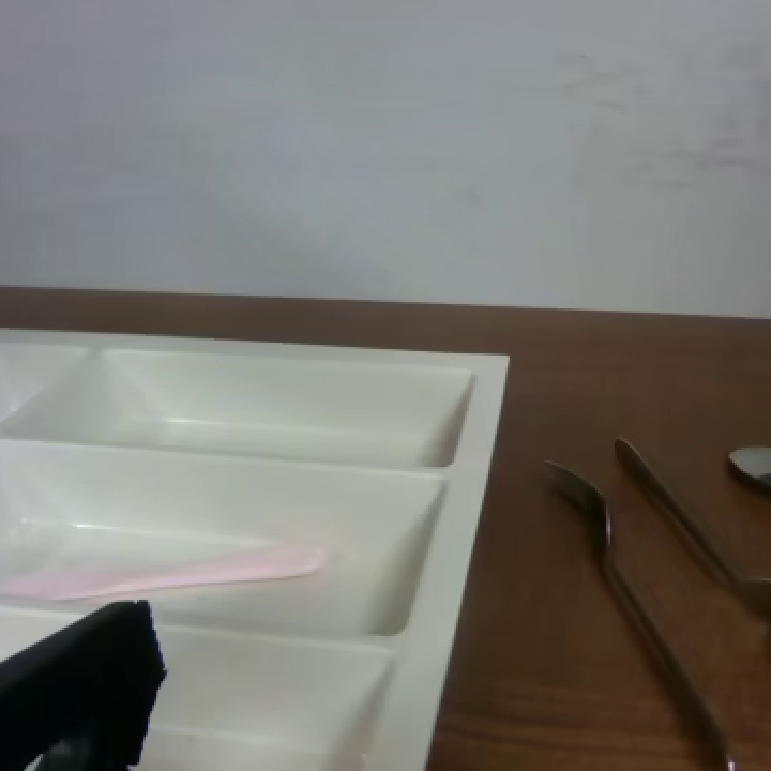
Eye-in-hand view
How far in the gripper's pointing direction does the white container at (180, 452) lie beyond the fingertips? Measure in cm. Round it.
About 23 centimeters
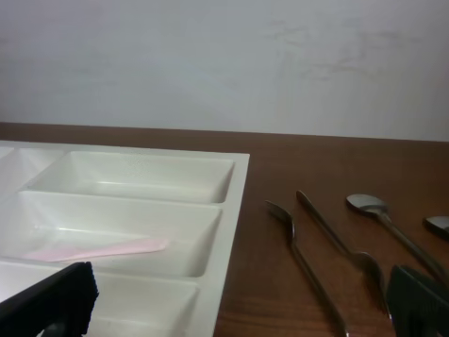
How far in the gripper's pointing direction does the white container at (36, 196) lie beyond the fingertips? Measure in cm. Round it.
About 24 centimeters
